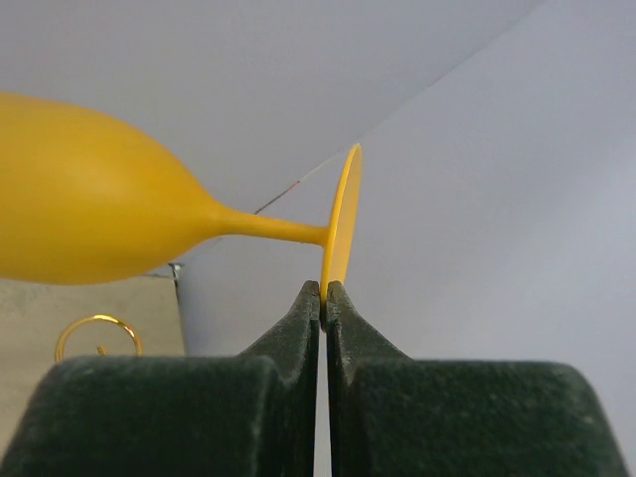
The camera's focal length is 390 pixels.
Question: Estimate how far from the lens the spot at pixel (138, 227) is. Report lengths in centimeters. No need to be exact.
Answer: 13 centimeters.

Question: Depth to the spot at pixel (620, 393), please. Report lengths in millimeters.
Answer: 340 millimeters.

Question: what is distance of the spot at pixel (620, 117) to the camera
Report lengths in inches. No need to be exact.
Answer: 15 inches.

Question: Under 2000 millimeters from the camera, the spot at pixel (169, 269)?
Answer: Yes.

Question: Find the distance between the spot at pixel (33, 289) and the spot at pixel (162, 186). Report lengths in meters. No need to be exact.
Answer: 0.50 meters.

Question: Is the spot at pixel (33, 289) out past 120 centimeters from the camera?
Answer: No.

